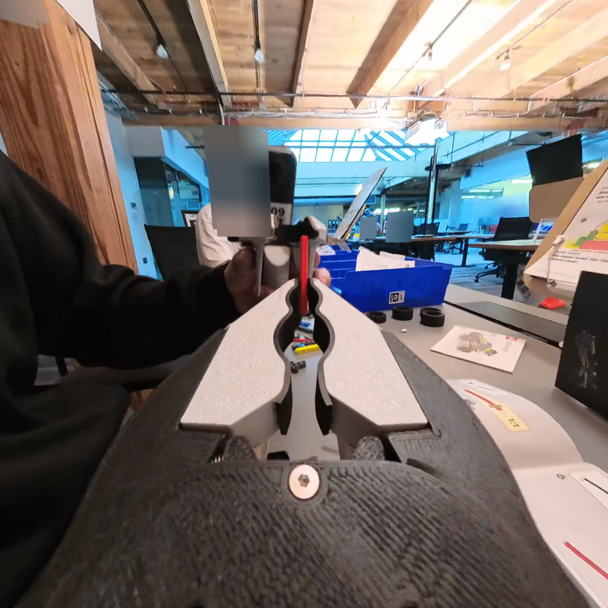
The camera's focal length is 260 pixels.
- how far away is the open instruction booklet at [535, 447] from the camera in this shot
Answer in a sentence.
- It's 21.2 cm away.
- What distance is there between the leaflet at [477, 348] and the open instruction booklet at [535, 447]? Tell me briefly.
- 21.6 cm or so.
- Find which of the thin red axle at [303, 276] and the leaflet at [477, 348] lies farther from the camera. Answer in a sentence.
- I think the leaflet.
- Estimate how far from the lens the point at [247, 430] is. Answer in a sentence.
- It's about 6.6 cm away.
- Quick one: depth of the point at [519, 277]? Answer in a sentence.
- I'd estimate 229.7 cm.
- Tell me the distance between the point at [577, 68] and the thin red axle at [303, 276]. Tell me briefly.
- Straight line: 715.1 cm.
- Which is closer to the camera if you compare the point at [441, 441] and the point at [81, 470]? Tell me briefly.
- Closer: the point at [441, 441]
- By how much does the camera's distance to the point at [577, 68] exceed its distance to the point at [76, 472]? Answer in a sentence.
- The point at [577, 68] sits 397.3 cm further back.
